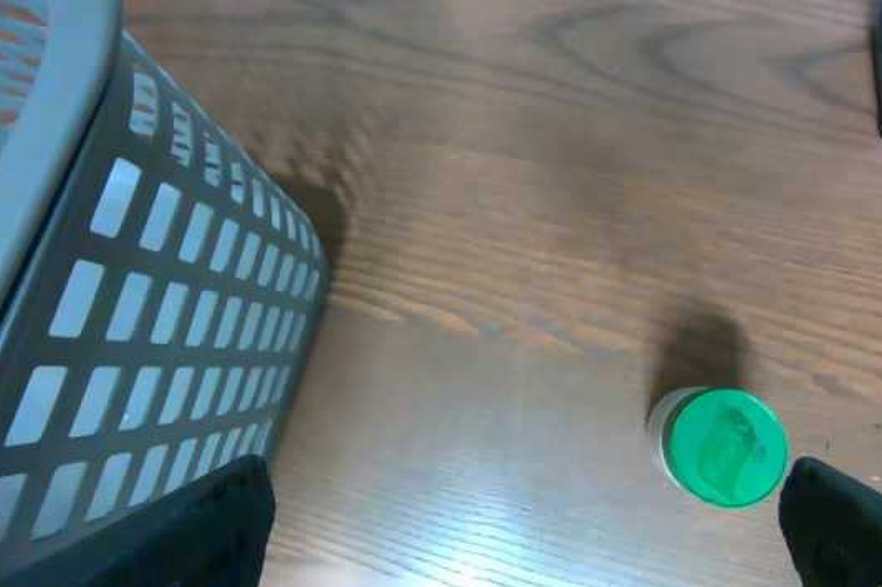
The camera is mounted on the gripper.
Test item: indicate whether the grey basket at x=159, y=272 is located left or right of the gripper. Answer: left
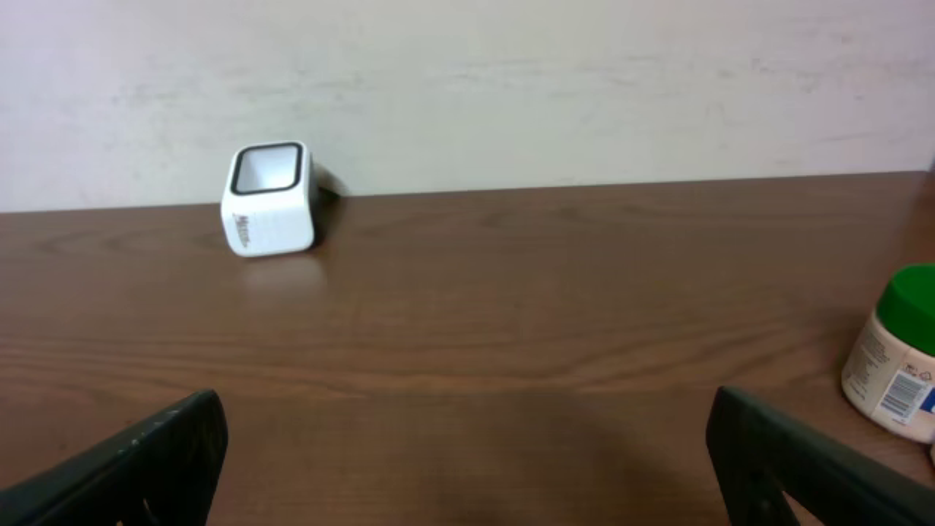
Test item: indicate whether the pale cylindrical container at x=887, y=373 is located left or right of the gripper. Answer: right
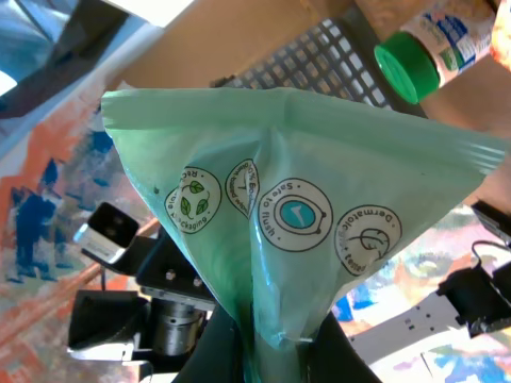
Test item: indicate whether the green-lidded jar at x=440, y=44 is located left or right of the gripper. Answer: right
